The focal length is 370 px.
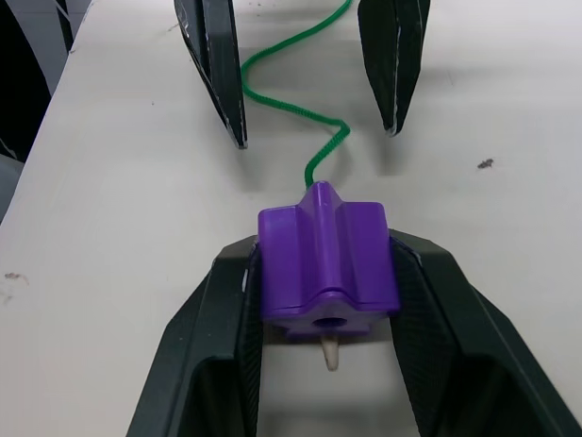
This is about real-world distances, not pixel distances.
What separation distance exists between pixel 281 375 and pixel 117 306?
46 mm

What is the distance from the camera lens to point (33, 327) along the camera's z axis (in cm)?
9.2

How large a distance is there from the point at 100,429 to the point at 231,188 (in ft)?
0.234

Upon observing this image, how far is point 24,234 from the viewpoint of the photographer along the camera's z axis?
10.7 cm

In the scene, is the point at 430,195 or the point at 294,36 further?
the point at 294,36

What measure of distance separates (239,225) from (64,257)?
0.050m

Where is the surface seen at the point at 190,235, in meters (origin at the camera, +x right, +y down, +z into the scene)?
(-0.029, 0.005, 0.108)

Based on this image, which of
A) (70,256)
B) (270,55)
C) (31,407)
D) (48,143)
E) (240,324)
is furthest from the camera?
(270,55)

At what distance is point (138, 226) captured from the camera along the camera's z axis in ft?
0.357

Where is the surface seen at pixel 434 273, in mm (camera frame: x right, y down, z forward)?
(27, 10, 70)

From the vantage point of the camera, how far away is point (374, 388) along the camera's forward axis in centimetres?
8.8

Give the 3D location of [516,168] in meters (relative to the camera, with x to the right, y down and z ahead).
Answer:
(0.078, -0.017, 0.128)

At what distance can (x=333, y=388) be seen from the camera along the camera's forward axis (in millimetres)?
87

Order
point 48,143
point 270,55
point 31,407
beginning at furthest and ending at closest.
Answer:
point 270,55 > point 48,143 > point 31,407

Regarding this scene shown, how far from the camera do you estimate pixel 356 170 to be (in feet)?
0.404

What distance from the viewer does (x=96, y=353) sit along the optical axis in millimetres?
89

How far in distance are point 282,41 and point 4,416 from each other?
158mm

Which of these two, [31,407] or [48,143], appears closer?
[31,407]

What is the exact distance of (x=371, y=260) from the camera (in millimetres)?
83

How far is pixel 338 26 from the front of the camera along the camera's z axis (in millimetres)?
170

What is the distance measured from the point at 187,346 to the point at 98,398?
0.139ft

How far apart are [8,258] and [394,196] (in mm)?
115

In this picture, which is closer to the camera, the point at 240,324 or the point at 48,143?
the point at 240,324
